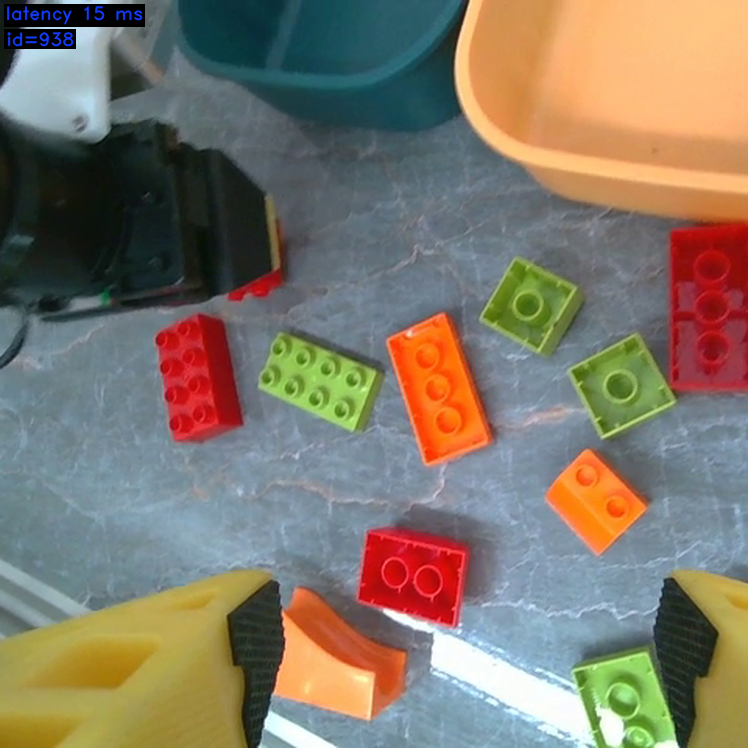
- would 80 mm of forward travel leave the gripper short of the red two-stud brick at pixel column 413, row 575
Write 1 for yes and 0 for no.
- 1
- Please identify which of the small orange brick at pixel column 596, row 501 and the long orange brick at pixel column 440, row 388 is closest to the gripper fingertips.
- The small orange brick
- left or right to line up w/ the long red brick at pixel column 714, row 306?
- Right
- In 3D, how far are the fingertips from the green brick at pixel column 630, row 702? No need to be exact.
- ~183 mm
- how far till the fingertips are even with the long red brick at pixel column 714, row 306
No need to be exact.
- ~154 mm
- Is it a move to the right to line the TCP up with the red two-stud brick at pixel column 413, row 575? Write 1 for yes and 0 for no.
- 0
